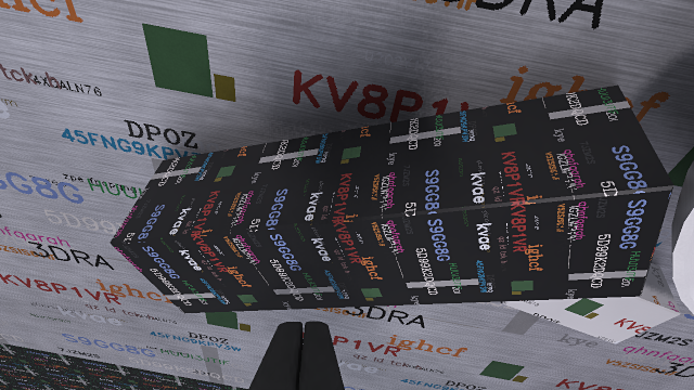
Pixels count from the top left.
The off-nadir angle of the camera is 46°.
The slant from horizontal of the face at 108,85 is 0°.
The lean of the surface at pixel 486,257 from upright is 90°.
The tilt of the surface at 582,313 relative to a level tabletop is 0°.
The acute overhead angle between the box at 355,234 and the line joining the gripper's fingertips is 18°.
